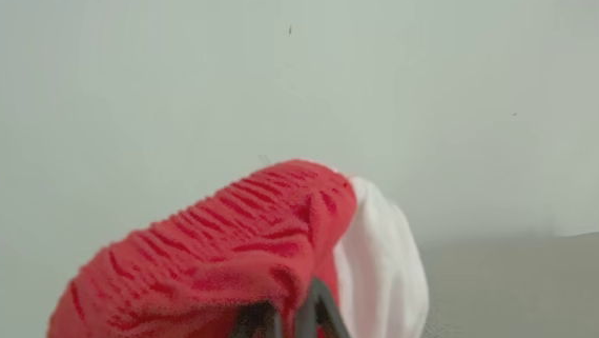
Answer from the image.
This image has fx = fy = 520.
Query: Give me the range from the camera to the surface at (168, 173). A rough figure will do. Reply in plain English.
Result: Roughly 598 millimeters.
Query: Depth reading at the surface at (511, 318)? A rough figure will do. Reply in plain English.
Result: It's about 657 millimeters away.
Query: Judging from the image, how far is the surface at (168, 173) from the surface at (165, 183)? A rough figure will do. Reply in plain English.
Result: Straight line: 13 millimeters.
